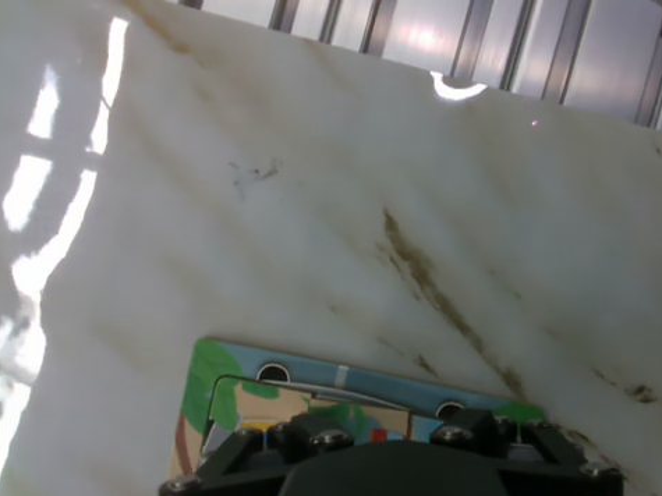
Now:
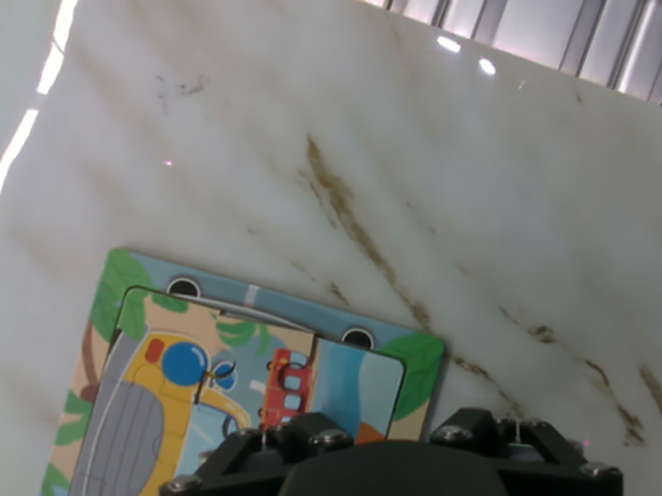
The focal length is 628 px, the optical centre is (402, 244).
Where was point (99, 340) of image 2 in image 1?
[192, 432]
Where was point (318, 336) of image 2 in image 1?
[412, 413]
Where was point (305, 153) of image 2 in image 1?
[383, 228]
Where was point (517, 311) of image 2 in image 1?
[612, 372]
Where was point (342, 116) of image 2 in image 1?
[417, 187]
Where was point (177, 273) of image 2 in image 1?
[266, 359]
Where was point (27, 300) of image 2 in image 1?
[116, 397]
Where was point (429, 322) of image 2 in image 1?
[523, 389]
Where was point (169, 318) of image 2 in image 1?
[261, 405]
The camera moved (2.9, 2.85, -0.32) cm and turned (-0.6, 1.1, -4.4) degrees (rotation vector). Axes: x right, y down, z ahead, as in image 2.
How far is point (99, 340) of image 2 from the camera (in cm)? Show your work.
In image 1: (192, 432)
Lens distortion: small
Without the rotation = (192, 432) rotated by (0.6, -1.1, 4.4) degrees = (166, 409)
Shift in y = 409 - 340 = 69 px
Pixels from centre = 409 - 244 = 165 px
Depth = (focal length * move down - pixels from centre * move ahead) / shift = (628 * 2.85 - 165 * (-0.32)) / 69 = (1789.8 - (-52.8)) / 69 = 1842.6 / 69 = 26.7 cm
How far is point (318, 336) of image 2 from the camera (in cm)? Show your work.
In image 1: (412, 413)
Lens distortion: small
Without the rotation = (412, 413) rotated by (0.6, -1.1, 4.4) degrees = (387, 406)
Shift in y = 406 - 336 = 70 px
Pixels from centre = 406 - 244 = 162 px
Depth = (focal length * move down - pixels from centre * move ahead) / shift = (628 * 2.85 - 162 * (-0.32)) / 70 = (1789.8 - (-51.84)) / 70 = 1841.64 / 70 = 26.3 cm
